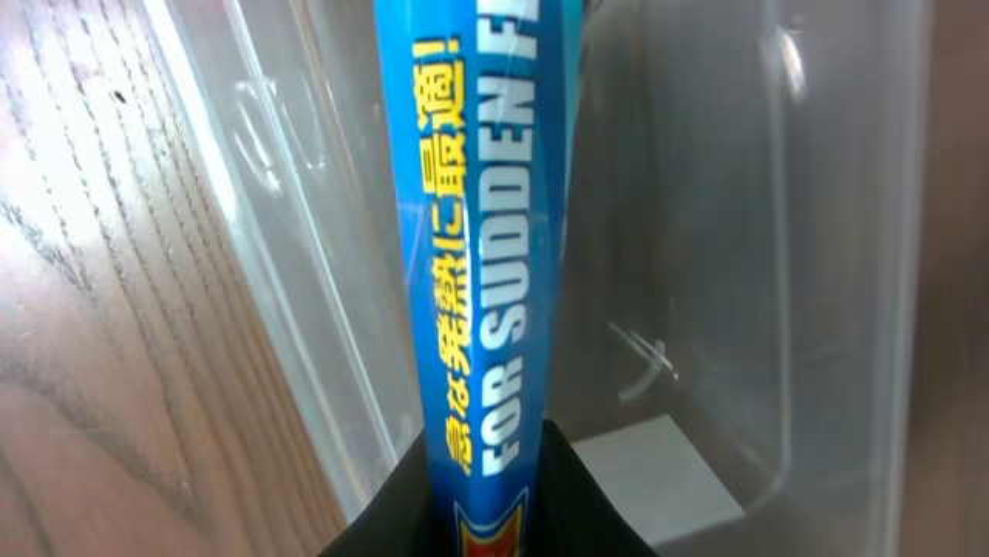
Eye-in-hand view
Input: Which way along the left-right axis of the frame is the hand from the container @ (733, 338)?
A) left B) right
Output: A) left
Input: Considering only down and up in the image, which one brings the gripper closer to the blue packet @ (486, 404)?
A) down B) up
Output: B) up
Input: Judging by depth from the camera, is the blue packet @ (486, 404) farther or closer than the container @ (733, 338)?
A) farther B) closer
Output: B) closer
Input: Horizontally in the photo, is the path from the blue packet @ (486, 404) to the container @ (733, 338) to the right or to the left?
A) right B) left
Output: A) right
